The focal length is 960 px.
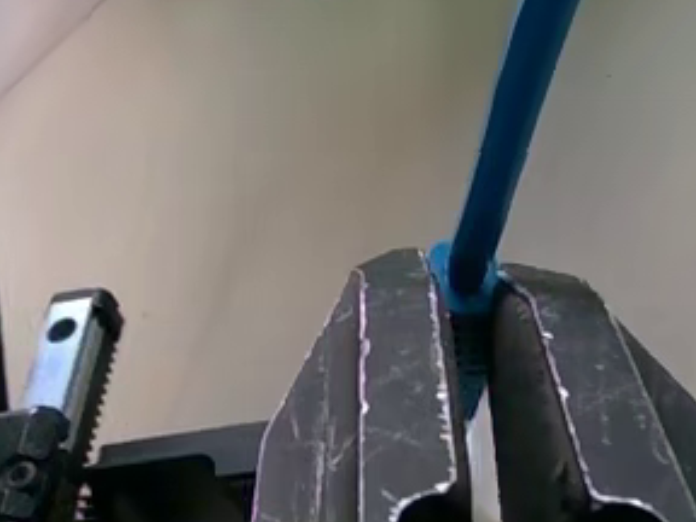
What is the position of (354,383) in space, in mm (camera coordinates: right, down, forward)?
(0, 9, 73)

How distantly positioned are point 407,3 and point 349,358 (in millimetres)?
170

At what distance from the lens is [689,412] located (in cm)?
7.1

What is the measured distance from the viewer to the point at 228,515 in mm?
156

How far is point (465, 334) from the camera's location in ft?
0.31

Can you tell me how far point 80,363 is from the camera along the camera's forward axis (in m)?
0.16

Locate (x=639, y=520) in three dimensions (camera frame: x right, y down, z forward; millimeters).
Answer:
(19, 17, 61)

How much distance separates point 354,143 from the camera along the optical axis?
227 mm

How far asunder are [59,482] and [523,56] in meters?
0.10

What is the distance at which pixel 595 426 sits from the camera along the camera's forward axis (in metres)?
0.07

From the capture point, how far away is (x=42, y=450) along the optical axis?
5.41 inches

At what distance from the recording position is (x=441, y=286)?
0.303ft

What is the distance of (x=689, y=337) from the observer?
0.14 metres

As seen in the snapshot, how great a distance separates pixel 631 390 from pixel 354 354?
2.2cm

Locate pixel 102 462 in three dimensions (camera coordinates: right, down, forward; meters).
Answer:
(-0.039, 0.032, 0.154)

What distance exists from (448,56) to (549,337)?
5.63 inches
